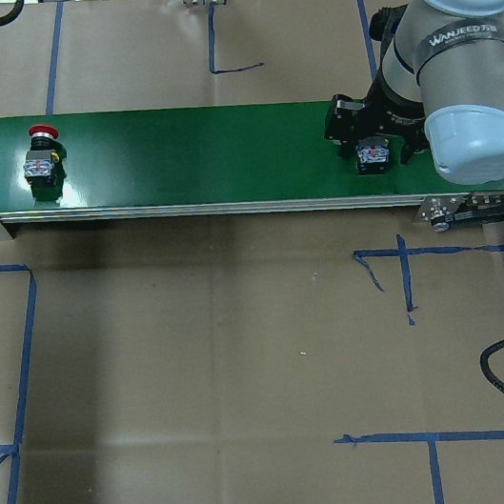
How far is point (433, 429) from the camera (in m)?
0.779
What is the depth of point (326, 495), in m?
0.755
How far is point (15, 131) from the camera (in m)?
0.905
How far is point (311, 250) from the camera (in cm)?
88.3
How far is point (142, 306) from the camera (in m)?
0.863
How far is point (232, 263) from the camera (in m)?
0.879
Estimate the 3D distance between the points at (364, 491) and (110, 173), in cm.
49.8
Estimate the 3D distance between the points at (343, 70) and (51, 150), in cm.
45.3
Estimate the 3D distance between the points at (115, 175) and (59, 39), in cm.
32.6
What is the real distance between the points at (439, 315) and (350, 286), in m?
0.115
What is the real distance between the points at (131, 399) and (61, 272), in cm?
19.9
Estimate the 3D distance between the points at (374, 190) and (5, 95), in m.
0.577
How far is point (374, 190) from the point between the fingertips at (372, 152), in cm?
5.1
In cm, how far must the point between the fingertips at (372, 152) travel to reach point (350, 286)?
17.3
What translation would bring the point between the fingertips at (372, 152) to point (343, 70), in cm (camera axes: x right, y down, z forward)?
-0.4, -15.0, 15.1
